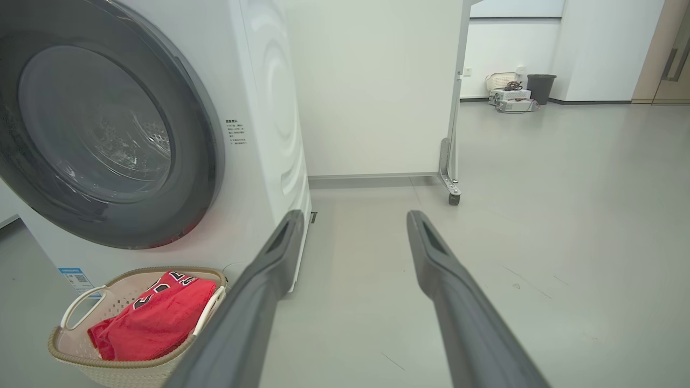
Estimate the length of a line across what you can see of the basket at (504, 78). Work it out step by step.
True span ~ 32.6 cm
Edge pixels: (486, 83), (516, 76)
Span in pixels = sqrt((516 - 486)**2 + (83 - 76)**2) = 31 px
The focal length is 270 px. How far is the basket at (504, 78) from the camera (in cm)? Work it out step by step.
Depth = focal length * true span / span in pixels = 270 * 32.6 / 31 = 283.9 cm
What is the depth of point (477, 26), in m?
2.786
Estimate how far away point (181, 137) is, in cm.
45.7
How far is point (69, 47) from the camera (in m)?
0.409
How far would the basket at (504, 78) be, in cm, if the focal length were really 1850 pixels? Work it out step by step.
Depth = focal length * true span / span in pixels = 1850 * 32.6 / 31 = 1945.5 cm
